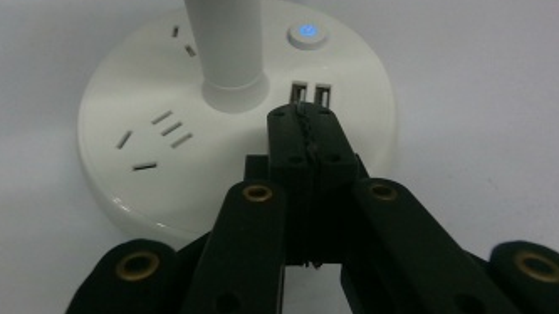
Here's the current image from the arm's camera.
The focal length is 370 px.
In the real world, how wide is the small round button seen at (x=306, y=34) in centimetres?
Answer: 1.5 centimetres
